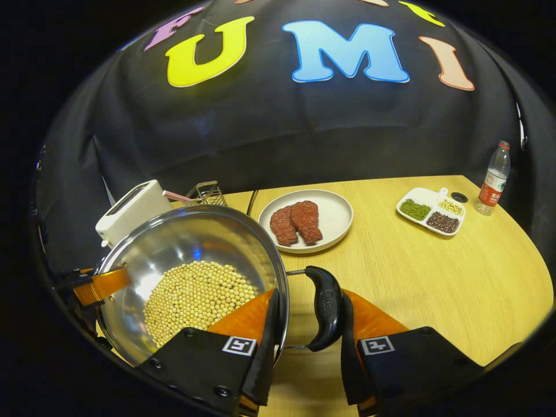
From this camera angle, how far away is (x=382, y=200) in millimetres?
412

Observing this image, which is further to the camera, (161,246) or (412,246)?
(412,246)

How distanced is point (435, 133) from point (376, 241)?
471mm

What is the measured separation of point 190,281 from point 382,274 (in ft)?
0.931

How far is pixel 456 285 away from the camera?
167 mm

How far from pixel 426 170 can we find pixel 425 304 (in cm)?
51.8

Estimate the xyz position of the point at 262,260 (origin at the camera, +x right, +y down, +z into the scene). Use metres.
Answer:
(-0.017, 0.058, 0.178)

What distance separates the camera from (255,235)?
0.598 ft

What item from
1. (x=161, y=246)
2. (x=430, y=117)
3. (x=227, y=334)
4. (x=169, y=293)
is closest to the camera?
(x=227, y=334)

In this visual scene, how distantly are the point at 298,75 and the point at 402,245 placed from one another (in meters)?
0.540

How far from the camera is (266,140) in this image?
20.57 inches

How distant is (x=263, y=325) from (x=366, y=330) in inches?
2.19

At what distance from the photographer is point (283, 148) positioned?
53.1 centimetres

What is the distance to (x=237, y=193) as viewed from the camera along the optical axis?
59.3 centimetres

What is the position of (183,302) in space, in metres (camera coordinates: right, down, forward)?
(-0.117, 0.122, 0.175)

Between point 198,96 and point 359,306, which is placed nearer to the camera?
point 359,306

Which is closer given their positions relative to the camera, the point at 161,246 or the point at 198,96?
the point at 161,246

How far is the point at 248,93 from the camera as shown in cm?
43.6

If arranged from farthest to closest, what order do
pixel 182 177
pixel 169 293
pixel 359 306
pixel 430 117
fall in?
pixel 182 177, pixel 430 117, pixel 169 293, pixel 359 306

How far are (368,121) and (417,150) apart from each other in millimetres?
198

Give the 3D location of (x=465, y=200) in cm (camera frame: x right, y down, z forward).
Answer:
(50.4, -3.2, 31.3)

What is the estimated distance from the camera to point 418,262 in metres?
0.239

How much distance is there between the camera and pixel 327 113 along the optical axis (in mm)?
446
